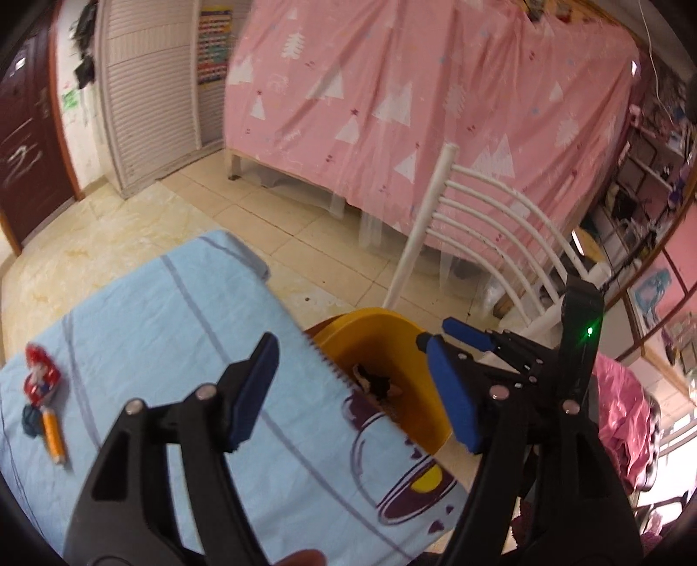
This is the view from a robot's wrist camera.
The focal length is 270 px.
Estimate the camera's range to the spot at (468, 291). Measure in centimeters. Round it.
139 cm
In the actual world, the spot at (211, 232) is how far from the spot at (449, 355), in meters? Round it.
0.31 m
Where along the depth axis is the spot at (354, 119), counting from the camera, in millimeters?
1116 mm
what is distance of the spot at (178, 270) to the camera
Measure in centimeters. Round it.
26 cm
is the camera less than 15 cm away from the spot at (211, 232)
no
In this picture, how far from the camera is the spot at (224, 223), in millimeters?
1413 mm
